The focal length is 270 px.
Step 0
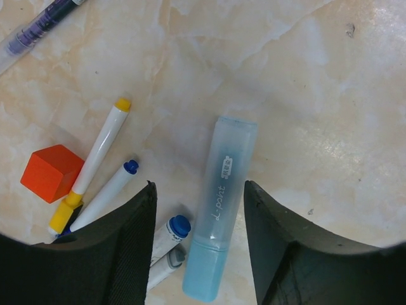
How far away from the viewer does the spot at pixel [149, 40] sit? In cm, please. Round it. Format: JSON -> {"answer_cm": 16}
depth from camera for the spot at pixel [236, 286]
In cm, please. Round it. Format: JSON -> {"answer_cm": 19}
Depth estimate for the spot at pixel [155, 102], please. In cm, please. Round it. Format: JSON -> {"answer_cm": 17}
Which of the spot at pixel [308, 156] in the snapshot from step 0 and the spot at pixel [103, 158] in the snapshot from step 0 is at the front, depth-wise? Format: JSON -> {"answer": "spot at pixel [308, 156] in the snapshot from step 0"}
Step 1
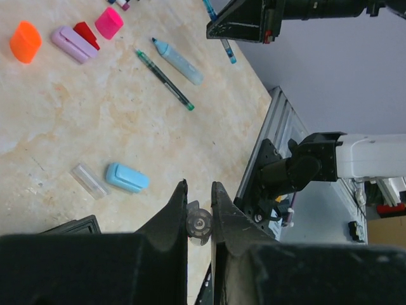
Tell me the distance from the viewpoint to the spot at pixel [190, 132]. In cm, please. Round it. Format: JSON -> {"answer_cm": 42}
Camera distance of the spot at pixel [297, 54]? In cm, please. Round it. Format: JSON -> {"answer_cm": 66}
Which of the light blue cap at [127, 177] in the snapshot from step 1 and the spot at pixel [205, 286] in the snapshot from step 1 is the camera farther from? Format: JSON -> {"answer": "spot at pixel [205, 286] in the snapshot from step 1"}
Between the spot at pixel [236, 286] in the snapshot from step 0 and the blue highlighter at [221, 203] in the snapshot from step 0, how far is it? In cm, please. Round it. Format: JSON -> {"answer_cm": 7}
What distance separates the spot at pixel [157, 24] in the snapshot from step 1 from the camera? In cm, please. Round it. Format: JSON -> {"answer_cm": 43}
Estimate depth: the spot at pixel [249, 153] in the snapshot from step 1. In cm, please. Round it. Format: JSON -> {"answer_cm": 52}
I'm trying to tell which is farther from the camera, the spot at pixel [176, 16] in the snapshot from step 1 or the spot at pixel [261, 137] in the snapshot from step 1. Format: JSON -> {"answer": "spot at pixel [261, 137] in the snapshot from step 1"}
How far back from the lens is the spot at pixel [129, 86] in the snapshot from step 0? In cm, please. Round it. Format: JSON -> {"answer_cm": 17}
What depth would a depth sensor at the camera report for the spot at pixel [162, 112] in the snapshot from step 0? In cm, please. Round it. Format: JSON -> {"answer_cm": 17}
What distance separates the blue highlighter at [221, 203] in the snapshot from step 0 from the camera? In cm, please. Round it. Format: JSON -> {"answer_cm": 16}
